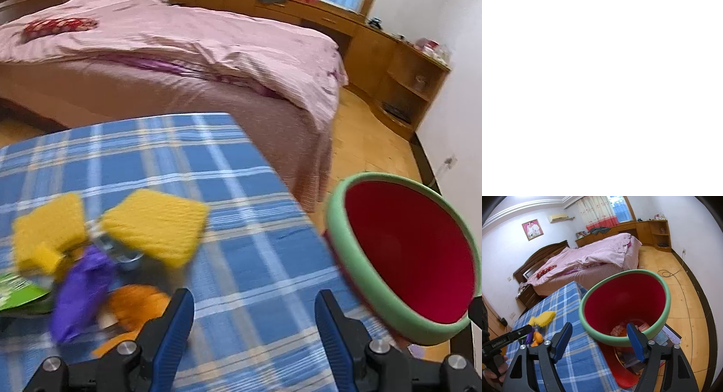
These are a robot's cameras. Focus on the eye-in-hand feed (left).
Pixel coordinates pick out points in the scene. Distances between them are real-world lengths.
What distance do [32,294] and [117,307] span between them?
0.231ft

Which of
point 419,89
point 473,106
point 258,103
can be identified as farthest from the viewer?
point 419,89

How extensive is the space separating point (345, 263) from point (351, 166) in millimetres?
1416

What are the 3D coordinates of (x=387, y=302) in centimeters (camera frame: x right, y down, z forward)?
(12.7, 9.0, 19.9)

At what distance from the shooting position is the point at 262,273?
0.227 meters

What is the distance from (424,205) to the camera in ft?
1.140

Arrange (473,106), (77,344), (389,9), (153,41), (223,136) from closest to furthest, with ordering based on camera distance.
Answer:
(77,344), (223,136), (153,41), (473,106), (389,9)

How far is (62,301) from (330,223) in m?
0.247

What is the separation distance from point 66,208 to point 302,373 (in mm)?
234

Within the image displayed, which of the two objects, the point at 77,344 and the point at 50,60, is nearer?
the point at 77,344

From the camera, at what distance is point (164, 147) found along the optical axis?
332 millimetres

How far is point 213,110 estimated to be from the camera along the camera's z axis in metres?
0.803

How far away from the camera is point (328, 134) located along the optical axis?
0.777 meters

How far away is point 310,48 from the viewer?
120.1 centimetres

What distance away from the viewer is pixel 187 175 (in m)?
0.301

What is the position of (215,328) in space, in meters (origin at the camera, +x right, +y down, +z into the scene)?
(-0.020, 0.096, 0.184)

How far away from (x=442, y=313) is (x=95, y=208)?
0.452 m

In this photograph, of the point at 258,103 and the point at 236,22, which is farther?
the point at 236,22

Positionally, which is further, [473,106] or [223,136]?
[473,106]

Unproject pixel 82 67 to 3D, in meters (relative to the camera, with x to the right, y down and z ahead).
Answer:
(-0.613, -0.511, 0.850)

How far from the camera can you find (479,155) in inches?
41.42

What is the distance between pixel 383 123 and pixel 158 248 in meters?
2.567

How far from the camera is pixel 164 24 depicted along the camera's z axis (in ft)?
4.051
